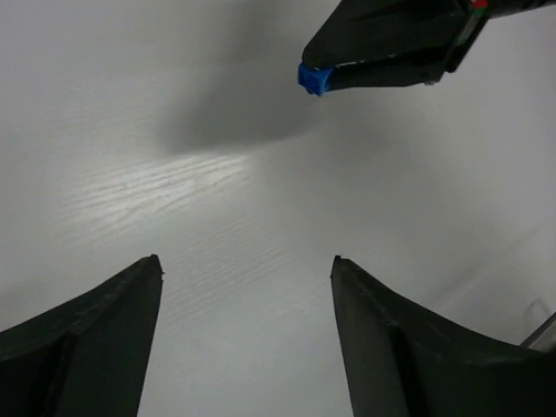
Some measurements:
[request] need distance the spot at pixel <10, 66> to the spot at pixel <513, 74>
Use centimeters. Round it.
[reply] My estimate is 55 centimetres.
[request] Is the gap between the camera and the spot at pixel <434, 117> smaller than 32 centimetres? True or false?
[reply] False.
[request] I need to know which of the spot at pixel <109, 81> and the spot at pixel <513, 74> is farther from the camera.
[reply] My answer is the spot at pixel <513, 74>.
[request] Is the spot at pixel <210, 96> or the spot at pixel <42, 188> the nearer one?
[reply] That would be the spot at pixel <42, 188>.
